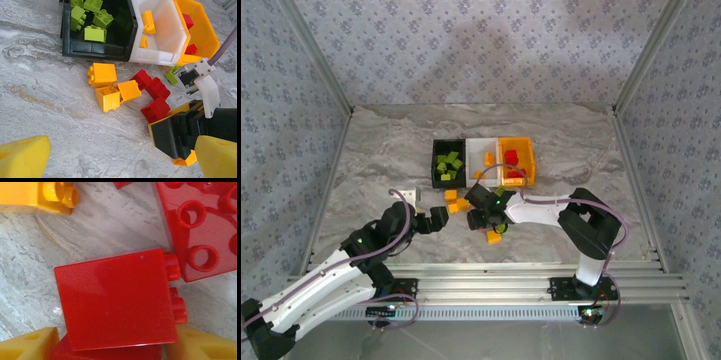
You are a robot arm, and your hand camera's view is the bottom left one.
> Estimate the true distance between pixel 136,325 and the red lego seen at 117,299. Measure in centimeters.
1.1 cm.
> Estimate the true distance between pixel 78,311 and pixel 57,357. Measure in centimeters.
2.0 cm.
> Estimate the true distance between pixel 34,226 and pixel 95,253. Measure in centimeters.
3.6 cm.
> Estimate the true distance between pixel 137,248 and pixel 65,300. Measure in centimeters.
4.3 cm.
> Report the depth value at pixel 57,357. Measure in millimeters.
73 mm.
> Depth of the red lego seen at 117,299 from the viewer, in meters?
0.066 m.
